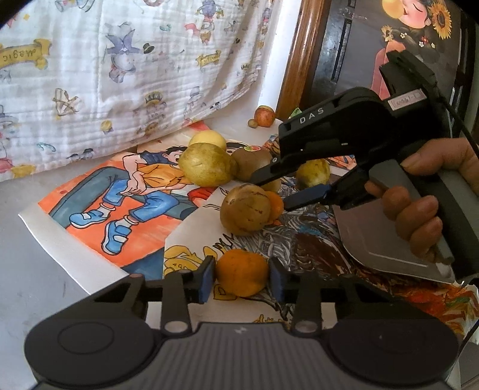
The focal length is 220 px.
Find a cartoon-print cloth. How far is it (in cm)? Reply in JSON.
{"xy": [97, 77], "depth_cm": 16.8}
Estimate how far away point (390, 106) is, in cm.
11.8
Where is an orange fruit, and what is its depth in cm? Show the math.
Position in the image: (242, 271)
Edge pixels: (235, 295), (247, 251)
Size in the image = sqrt((247 - 235)^2 + (295 - 251)^2) = 46 px
True size ≈ 3.0 cm
Depth = focal length * true size / size in the image = 220 * 3.0 / 46 = 14.3 cm
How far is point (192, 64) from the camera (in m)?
0.29
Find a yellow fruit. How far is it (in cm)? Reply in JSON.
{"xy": [207, 136], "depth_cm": 29.7}
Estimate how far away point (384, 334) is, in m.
0.05
